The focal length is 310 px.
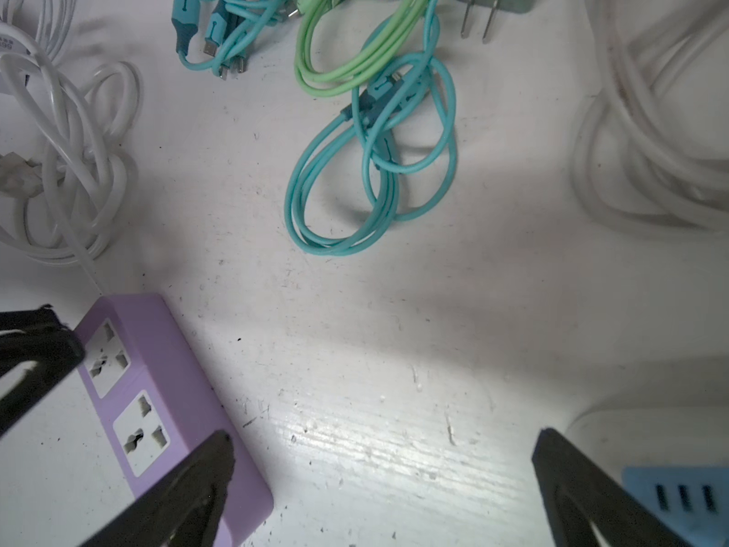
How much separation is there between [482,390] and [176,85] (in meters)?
0.28

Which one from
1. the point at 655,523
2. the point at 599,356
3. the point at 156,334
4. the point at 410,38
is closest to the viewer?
the point at 655,523

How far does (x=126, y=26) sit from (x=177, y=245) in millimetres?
177

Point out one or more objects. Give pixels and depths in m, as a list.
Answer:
- white power strip [707, 436]: 0.095 m

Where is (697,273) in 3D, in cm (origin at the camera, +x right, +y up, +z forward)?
(13.6, 0.0, 11.5)

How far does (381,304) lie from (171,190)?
0.17 metres

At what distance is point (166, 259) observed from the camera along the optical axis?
22.5cm

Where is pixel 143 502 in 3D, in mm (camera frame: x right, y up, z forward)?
(-47, -46, 70)

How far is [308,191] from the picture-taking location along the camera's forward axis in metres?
0.16

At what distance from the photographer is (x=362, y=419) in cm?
16.7

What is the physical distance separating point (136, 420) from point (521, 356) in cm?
21.1

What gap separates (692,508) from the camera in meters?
0.09

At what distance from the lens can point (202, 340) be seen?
210 mm

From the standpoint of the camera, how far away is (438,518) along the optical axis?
150 millimetres

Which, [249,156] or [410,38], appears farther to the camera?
[249,156]

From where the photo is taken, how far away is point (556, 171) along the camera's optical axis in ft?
0.45

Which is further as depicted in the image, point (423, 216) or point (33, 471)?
point (33, 471)

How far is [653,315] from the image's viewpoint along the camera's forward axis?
12.0 cm
